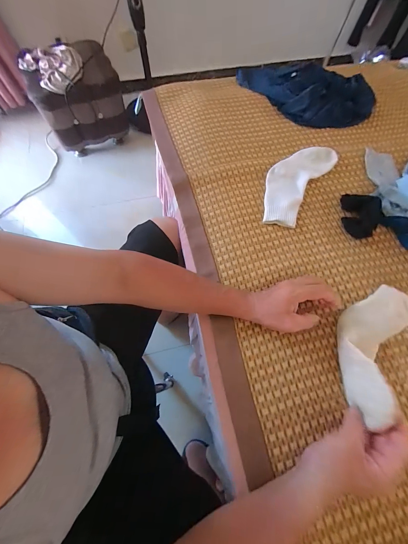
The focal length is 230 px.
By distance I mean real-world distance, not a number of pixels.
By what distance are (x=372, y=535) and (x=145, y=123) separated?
1786 millimetres

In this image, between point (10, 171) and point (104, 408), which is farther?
point (10, 171)

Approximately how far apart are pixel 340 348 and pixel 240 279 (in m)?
0.211

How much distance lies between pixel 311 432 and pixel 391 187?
53.1 centimetres

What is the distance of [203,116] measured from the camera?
642mm

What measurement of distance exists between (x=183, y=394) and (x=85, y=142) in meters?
1.366

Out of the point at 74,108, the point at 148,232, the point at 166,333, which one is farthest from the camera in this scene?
the point at 74,108

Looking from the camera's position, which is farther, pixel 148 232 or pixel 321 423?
pixel 148 232

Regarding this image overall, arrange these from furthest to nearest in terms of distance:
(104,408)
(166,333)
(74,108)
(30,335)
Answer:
(74,108)
(166,333)
(104,408)
(30,335)

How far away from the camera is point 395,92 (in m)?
0.678

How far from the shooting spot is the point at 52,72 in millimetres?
965

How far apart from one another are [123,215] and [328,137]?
1025 mm

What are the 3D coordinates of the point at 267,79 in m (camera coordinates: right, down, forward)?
(0.200, -0.604, 0.715)

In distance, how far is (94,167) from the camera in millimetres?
1307

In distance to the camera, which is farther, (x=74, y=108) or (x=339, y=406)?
(x=74, y=108)

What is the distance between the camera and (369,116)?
2.101 feet

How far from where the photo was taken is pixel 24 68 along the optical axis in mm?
1013

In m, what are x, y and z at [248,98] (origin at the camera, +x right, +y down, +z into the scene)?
(0.129, -0.510, 0.669)

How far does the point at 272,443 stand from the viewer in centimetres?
36.8

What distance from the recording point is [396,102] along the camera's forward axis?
0.660 m

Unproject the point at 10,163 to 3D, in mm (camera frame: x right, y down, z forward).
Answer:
(-1165, -654, 1370)

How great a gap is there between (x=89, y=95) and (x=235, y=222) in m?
1.096

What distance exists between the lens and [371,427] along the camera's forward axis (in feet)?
1.065
